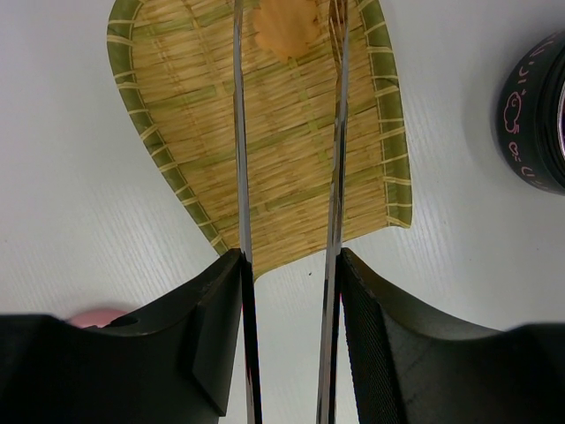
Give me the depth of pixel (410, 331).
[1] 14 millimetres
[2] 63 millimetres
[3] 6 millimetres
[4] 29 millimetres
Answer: [2] 63 millimetres
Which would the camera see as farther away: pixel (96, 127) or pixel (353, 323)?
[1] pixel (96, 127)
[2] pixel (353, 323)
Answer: [1] pixel (96, 127)
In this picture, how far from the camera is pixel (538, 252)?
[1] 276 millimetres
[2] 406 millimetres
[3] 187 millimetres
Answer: [1] 276 millimetres
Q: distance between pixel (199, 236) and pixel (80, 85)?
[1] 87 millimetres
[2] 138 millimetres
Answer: [2] 138 millimetres
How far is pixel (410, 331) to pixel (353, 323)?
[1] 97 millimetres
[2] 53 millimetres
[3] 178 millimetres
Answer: [2] 53 millimetres
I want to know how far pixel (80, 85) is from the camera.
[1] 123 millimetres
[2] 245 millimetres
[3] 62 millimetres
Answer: [2] 245 millimetres
